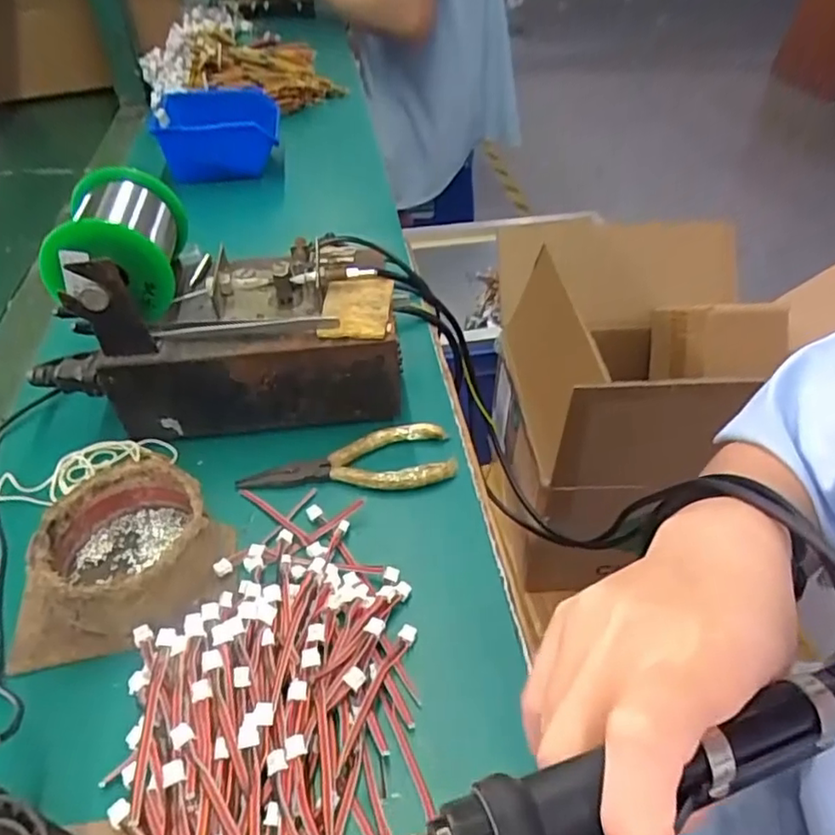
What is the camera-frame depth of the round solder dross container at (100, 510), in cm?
32.8
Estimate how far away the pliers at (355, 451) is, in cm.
38.7
